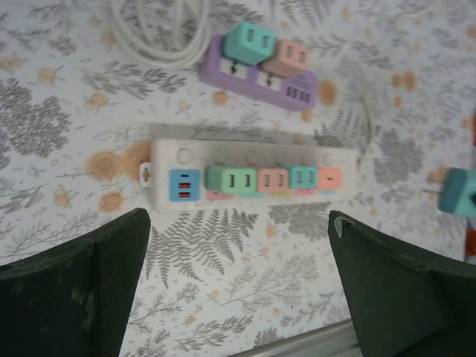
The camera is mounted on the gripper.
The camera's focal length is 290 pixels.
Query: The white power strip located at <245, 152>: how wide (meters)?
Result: The physical width of the white power strip located at <245, 152> comes out to 0.076m.
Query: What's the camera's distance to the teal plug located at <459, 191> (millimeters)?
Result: The teal plug located at <459, 191> is at a depth of 275mm.
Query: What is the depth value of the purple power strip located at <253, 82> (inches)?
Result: The range from the camera to the purple power strip located at <253, 82> is 13.6in.
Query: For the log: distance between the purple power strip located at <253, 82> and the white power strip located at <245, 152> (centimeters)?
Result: The purple power strip located at <253, 82> and the white power strip located at <245, 152> are 8.4cm apart.
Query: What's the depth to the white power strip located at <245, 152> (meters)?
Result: The range from the camera to the white power strip located at <245, 152> is 0.346m.
